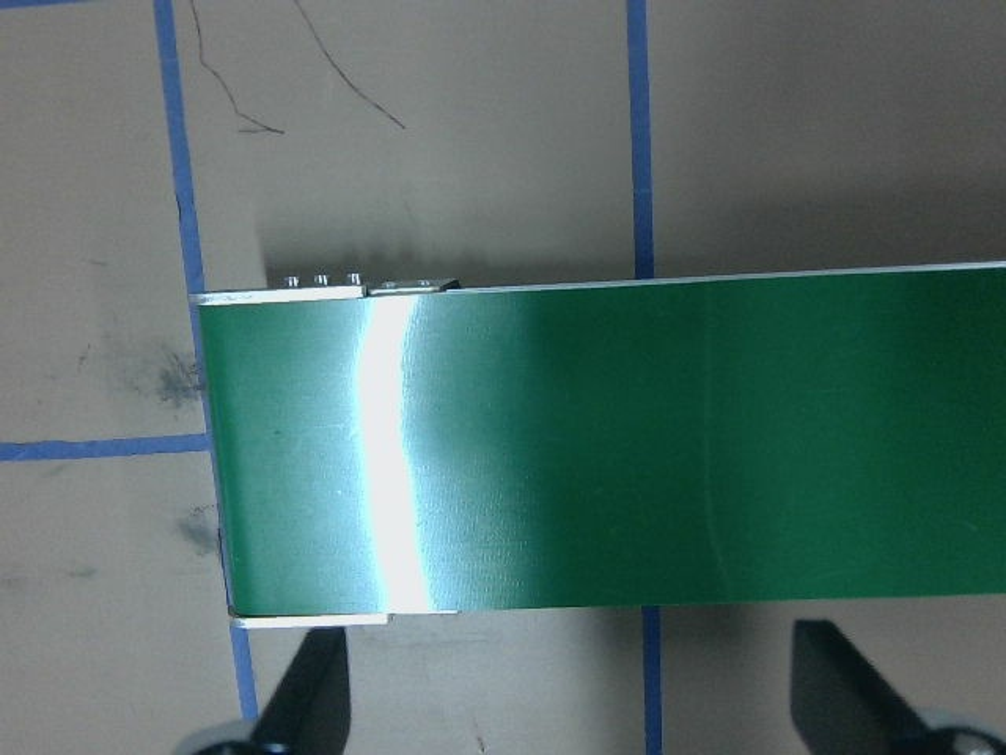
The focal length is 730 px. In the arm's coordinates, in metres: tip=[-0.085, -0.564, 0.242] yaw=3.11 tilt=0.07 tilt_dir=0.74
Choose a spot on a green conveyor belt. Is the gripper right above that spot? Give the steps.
Green conveyor belt: at (756, 439)
Spot straight below the gripper: (554, 445)
Gap right in the image ≈ 0.092 m
Gap up in the image ≈ 0.002 m
Image right, in the arm's axes = (cos(yaw), sin(yaw)) = (cos(3.11), sin(3.11)) = (-1.000, 0.032)
Image up, in the arm's axes = (-sin(yaw), cos(yaw)) = (-0.032, -1.000)
Move = gap right · image right + gap up · image up = 0.092 · (-1.000, 0.032) + 0.002 · (-0.032, -1.000) = (-0.092, 0.001) m
Goal = tip + move = (-0.085, -0.564) + (-0.092, 0.001) = (-0.177, -0.563) m
Length of the move = √((-0.092)² + 0.001²) = 0.092 m
Lined up (within 0.02 m)? 0.092 ≥ 0.02, so no
